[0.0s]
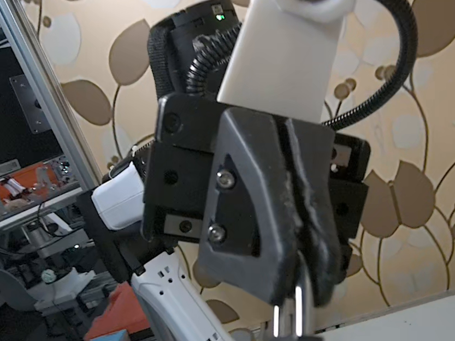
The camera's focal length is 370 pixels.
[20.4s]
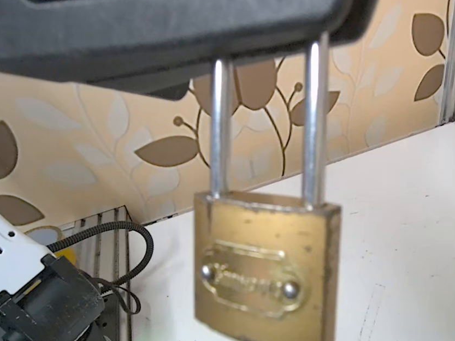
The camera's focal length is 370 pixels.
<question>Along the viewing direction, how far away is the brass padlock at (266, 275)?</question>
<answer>The range from the camera to the brass padlock at (266, 275) is 6.6 cm.</answer>
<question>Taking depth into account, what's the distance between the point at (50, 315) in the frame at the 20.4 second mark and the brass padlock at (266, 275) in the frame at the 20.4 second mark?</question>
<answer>As the crow flies, the point at (50, 315) in the frame at the 20.4 second mark to the brass padlock at (266, 275) in the frame at the 20.4 second mark is 35.7 cm.</answer>
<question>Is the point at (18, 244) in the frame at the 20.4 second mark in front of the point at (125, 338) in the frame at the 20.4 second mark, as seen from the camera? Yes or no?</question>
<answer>yes</answer>
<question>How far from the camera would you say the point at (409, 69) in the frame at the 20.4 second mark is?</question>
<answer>The distance between the lens and the point at (409, 69) in the frame at the 20.4 second mark is 73.6 cm.</answer>
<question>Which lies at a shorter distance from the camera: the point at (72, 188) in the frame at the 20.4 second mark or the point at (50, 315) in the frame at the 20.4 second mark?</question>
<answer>From the camera's viewpoint, the closer of the point at (72, 188) in the frame at the 20.4 second mark and the point at (50, 315) in the frame at the 20.4 second mark is the point at (50, 315) in the frame at the 20.4 second mark.</answer>
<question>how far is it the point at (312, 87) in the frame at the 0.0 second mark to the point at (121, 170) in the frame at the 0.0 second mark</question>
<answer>The estimated distance from the point at (121, 170) in the frame at the 0.0 second mark to the point at (312, 87) in the frame at the 0.0 second mark is 32.1 cm.</answer>
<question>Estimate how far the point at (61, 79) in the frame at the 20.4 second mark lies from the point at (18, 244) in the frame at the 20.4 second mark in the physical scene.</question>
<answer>The direct distance between the point at (18, 244) in the frame at the 20.4 second mark and the point at (61, 79) in the frame at the 20.4 second mark works out to 33.6 cm.</answer>
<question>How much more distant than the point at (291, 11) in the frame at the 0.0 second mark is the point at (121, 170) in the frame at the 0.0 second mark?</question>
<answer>The depth of the point at (121, 170) in the frame at the 0.0 second mark minus the depth of the point at (291, 11) in the frame at the 0.0 second mark comes out to 29.5 cm.</answer>
